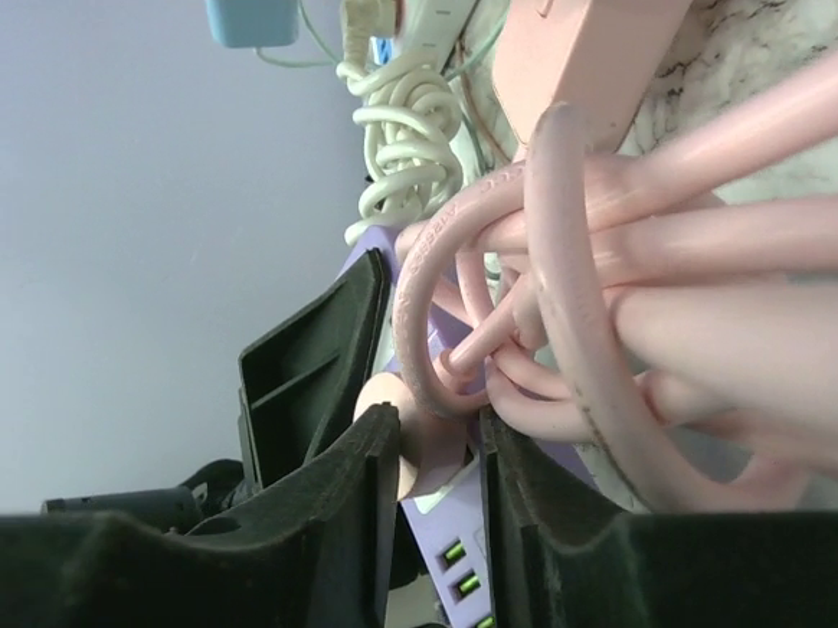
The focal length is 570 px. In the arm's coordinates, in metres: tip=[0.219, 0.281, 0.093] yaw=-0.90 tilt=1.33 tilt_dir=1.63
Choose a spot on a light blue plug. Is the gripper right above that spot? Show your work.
Light blue plug: pixel (251, 22)
Where the gripper would land: (441, 417)
Gap right in the image ≈ -0.176 m
Gap up in the image ≈ 0.133 m
Image right, in the arm's axes = (cos(yaw), sin(yaw)) = (cos(-0.90), sin(-0.90)) = (0.622, -0.783)
Image up, in the arm's axes = (-sin(yaw), cos(yaw)) = (0.783, 0.622)
Move = gap right · image right + gap up · image up = -0.176 · (0.622, -0.783) + 0.133 · (0.783, 0.622) = (-0.005, 0.221) m
Goal = tip + move = (0.219, 0.281) + (-0.005, 0.221) = (0.214, 0.502) m
Distance to move = √((-0.005)² + 0.221²) = 0.221 m
Lined up (within 0.02 m)? 0.221 ≥ 0.02, so no
